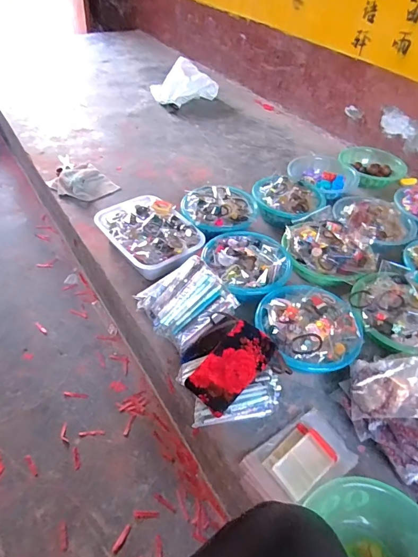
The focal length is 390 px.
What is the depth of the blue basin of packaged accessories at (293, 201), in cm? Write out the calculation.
Opposite edges: (262, 217), (316, 188)
True size ~ 18.8 cm
Size in pixels = sqrt((316 - 262)**2 + (217 - 188)**2) = 61 px
Depth = focal length * true size / size in pixels = 390 * 18.8 / 61 = 120.2 cm
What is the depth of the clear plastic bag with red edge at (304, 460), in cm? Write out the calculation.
Opposite edges: (322, 437), (280, 483)
True size ~ 11.0 cm
Size in pixels = sqrt((322 - 280)**2 + (483 - 437)**2) = 62 px
Depth = focal length * true size / size in pixels = 390 * 11.0 / 62 = 69.2 cm
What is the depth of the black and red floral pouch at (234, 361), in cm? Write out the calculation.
Opposite edges: (258, 329), (194, 395)
True size ~ 17.6 cm
Size in pixels = sqrt((258 - 194)**2 + (395 - 329)**2) = 92 px
Depth = focal length * true size / size in pixels = 390 * 17.6 / 92 = 74.6 cm
